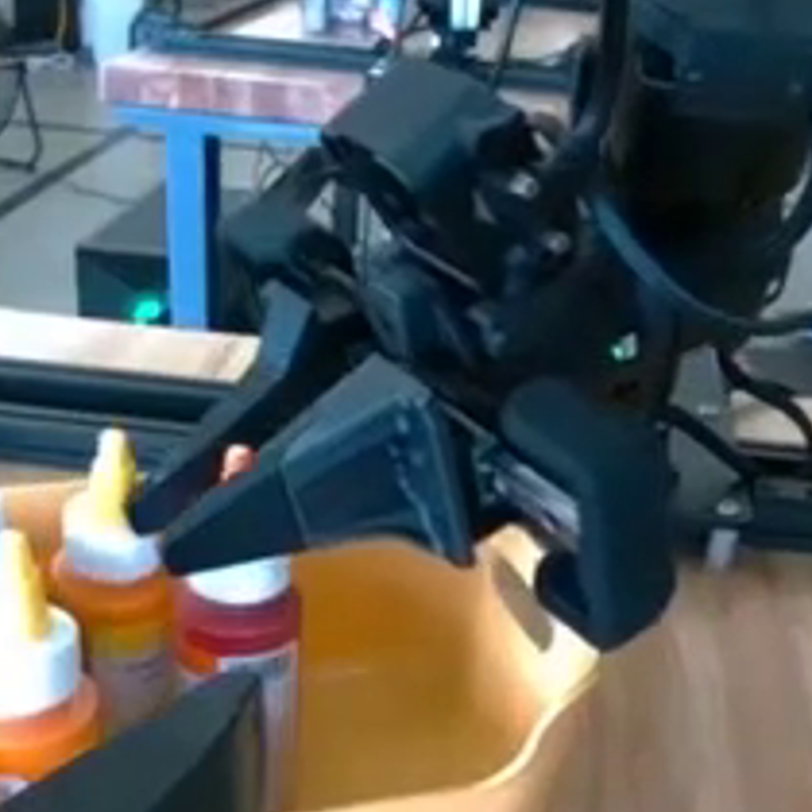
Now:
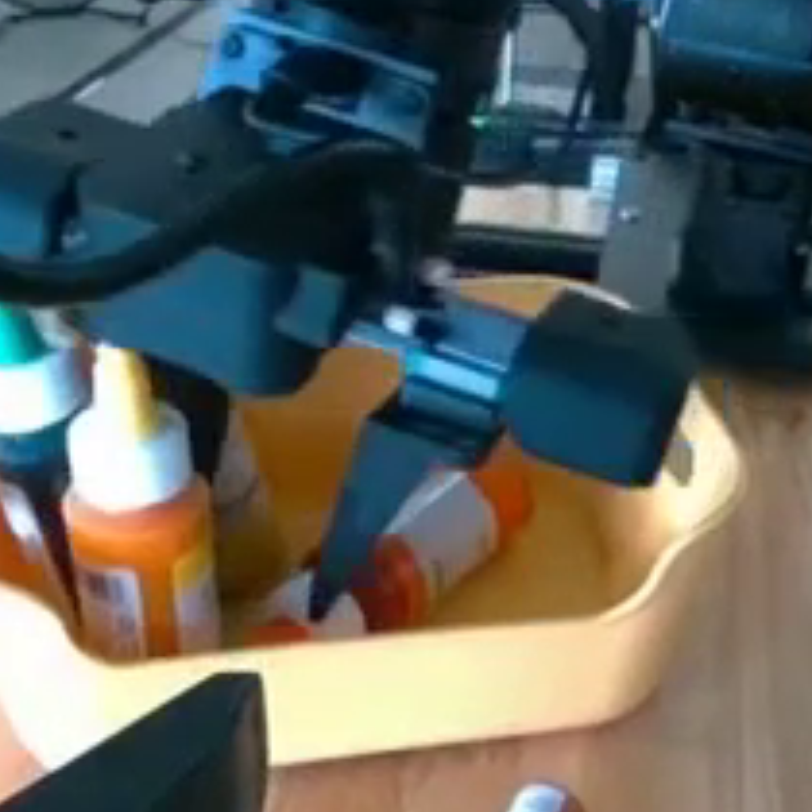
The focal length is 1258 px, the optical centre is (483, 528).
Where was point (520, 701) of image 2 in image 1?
out of view
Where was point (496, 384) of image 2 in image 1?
moved
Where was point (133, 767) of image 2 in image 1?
on the gripper
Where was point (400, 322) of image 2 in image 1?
moved
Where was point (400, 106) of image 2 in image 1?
moved
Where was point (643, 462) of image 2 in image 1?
moved
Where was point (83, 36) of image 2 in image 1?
out of view
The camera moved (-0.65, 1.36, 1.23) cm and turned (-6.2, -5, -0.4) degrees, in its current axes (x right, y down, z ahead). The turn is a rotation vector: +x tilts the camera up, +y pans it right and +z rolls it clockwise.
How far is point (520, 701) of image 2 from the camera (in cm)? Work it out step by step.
Same point in image 1: out of view, so can't triangulate
Estimated depth ≈ 33.4 cm
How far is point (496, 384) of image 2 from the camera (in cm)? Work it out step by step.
Same point in image 1: it moved, so can't triangulate
Estimated depth ≈ 28.7 cm
